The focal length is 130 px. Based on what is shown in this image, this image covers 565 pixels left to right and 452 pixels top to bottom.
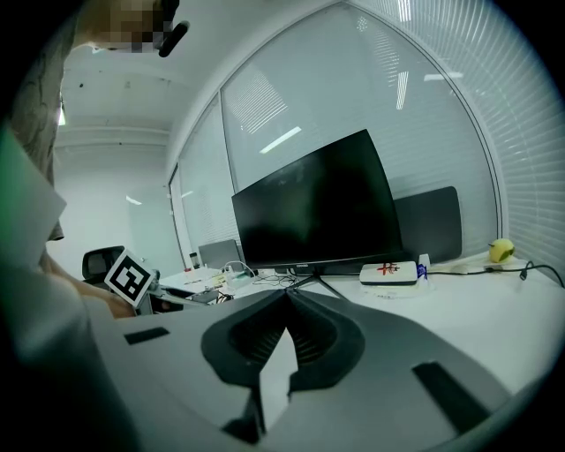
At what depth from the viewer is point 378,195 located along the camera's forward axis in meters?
0.306

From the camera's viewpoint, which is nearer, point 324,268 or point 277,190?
point 277,190

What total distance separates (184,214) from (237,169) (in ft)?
4.441

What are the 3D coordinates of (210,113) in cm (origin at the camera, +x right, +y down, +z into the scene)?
(-73.2, -109.5, 98.4)

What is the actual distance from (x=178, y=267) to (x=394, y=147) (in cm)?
294.0

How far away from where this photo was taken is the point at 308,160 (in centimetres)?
40.2

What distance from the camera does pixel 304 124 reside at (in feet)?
1.751

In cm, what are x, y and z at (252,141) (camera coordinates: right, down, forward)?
(-19.5, -50.3, 72.2)

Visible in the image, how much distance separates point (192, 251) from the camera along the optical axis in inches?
63.13

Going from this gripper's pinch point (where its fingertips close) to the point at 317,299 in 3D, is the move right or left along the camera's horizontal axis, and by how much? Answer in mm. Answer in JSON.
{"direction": "right", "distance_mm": 28}

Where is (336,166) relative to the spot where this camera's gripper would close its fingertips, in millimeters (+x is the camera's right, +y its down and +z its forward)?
(157, -223, 250)

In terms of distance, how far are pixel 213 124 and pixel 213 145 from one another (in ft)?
0.769

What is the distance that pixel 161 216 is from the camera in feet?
6.253

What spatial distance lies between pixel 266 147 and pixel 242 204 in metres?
0.352

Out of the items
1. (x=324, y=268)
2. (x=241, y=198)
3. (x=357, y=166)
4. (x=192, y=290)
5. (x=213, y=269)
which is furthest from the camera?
(x=213, y=269)

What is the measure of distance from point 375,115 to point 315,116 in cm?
25.6

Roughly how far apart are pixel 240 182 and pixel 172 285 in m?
1.047

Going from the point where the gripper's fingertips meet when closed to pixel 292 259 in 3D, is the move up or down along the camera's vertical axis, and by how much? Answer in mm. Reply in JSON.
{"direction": "down", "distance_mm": 74}

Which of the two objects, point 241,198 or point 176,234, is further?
point 176,234

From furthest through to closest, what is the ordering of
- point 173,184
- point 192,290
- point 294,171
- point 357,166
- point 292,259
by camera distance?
1. point 173,184
2. point 192,290
3. point 292,259
4. point 294,171
5. point 357,166

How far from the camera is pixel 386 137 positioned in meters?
0.367

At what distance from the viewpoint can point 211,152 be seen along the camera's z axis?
1002 millimetres

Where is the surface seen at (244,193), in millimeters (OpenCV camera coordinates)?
(-180, -139, 576)

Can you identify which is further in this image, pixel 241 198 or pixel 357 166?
pixel 241 198

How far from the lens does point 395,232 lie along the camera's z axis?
290 mm

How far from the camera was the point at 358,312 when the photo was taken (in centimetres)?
6.1

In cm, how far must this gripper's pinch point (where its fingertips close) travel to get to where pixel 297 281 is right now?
50.0
